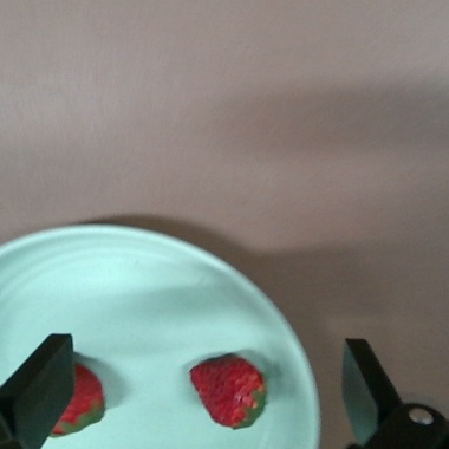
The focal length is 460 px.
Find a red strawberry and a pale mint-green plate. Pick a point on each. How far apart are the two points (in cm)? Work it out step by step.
Red strawberry: pixel (229, 385), depth ≈ 21.4 cm
Pale mint-green plate: pixel (148, 304), depth ≈ 22.8 cm
Gap across the image ≈ 5.4 cm
Depth gap = 22.8 − 21.4 = 1.4 cm
Straight-line distance = √(gap across the image² + depth gap²) = √(5.4² + 1.4²) = 5.6 cm
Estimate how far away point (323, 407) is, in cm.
24.2
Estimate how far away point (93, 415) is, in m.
0.22
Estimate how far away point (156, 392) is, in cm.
23.6
